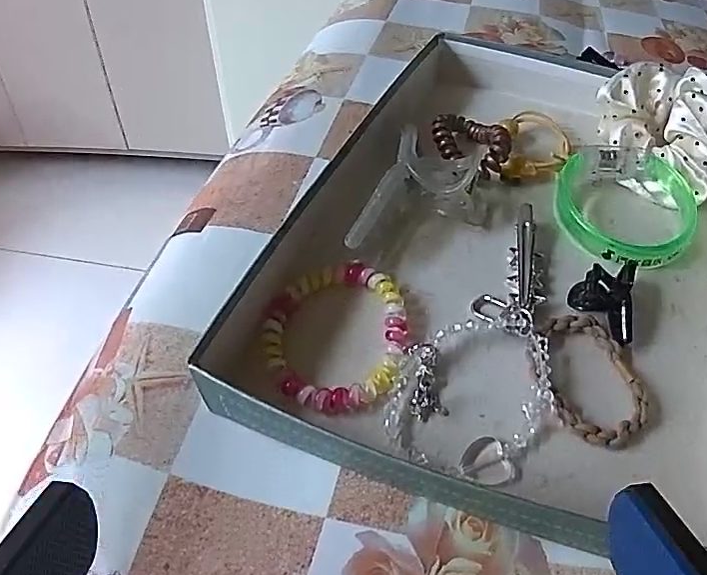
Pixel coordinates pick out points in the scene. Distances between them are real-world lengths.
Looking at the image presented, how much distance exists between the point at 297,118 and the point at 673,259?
0.238 meters

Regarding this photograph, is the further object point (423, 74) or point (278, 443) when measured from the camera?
point (423, 74)

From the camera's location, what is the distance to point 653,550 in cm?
8.7

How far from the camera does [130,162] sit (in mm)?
1281

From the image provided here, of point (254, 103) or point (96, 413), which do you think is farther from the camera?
point (254, 103)

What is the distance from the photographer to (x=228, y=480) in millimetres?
225

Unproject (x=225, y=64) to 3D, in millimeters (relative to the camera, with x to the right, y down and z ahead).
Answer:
(-191, -334, 865)

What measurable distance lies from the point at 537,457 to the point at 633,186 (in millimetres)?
174

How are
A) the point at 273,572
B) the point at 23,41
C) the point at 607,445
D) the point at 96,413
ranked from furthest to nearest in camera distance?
the point at 23,41
the point at 96,413
the point at 607,445
the point at 273,572

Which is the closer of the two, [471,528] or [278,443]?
[471,528]

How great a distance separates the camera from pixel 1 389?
0.934m

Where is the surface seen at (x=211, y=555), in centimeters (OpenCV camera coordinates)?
(-5.2, 9.7, 20.4)

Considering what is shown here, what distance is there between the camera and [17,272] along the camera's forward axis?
43.60 inches

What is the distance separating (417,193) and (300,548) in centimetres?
17.4

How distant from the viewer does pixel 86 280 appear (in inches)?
42.55

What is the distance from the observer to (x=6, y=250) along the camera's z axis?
3.778 feet

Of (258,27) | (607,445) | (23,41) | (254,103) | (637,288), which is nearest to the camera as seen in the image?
(607,445)

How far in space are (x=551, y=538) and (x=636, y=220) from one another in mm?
183

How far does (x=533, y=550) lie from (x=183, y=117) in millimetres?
1078

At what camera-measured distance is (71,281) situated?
1.083 metres

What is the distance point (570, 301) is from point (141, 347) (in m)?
0.194

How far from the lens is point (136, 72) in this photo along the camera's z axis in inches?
41.47

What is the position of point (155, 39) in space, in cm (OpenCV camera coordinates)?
(-34.9, -44.0, 98.8)
